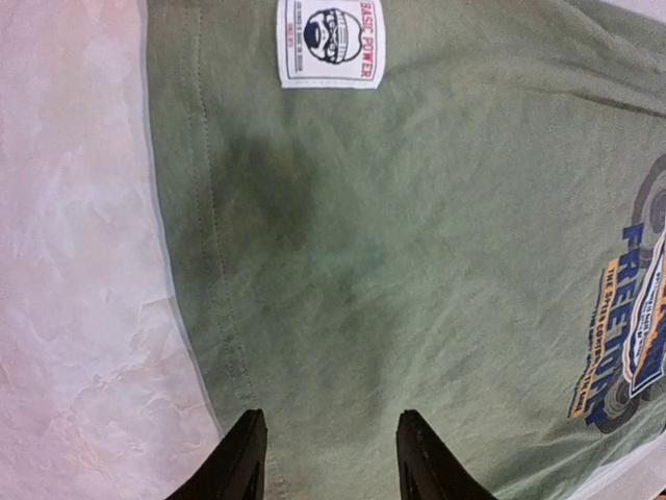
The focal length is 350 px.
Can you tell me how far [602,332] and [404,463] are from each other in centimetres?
20.5

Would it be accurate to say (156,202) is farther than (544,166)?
No

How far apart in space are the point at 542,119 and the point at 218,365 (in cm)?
19.7

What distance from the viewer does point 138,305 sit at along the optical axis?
0.463ft

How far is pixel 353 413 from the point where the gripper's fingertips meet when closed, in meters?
0.089

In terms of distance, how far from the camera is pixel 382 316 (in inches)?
6.28

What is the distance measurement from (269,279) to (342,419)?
0.292 ft

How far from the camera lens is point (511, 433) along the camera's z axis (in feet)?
0.670

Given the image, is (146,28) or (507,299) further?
(507,299)

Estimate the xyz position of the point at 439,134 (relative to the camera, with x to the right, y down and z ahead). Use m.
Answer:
(0.046, -0.046, 0.141)

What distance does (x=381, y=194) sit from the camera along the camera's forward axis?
5.68 inches

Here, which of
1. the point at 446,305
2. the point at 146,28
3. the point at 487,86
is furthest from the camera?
the point at 446,305

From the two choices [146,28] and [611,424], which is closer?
[146,28]

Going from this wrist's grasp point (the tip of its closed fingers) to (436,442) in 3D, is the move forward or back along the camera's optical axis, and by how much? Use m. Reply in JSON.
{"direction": "back", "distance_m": 0.020}

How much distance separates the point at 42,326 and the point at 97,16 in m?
0.149

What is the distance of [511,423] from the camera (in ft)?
0.656

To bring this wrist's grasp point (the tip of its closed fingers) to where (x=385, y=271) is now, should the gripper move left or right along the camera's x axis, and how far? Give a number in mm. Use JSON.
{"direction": "right", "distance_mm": 24}

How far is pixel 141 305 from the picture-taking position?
14.1 centimetres

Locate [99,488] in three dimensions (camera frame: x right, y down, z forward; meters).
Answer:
(-0.160, 0.168, 0.169)

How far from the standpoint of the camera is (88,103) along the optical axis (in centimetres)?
11.5

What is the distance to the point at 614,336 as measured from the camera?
19.9 cm

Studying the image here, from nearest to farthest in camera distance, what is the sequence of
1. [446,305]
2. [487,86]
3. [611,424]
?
1. [487,86]
2. [446,305]
3. [611,424]

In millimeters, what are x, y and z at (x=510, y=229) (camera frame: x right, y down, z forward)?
(88, -7, 158)

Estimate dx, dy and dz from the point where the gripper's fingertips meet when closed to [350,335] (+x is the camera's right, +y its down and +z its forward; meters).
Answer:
(0.009, -0.010, 0.067)

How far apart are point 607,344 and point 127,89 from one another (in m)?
0.326

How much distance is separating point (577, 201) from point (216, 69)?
0.189 m

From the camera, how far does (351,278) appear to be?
0.152 meters
